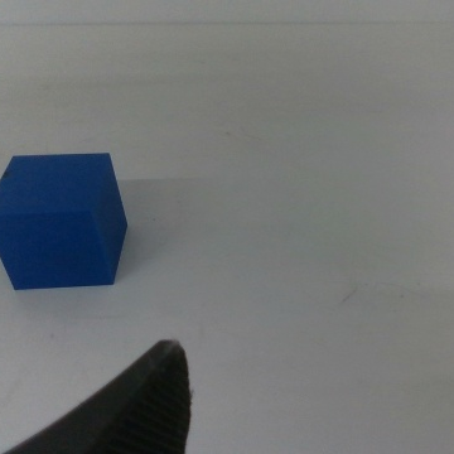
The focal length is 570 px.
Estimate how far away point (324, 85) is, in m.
0.495
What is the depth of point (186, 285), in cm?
30.6
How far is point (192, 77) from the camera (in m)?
0.500
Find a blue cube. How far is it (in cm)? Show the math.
Pixel: (56, 221)
Edge pixels: (51, 155), (57, 286)
Apparent span = √((57 - 51)² + (286 - 155)²) = 131 px
Real span ≈ 6.9 cm
Depth = focal length · real span / apparent span = 570 · 6.9 / 131 = 30.0 cm
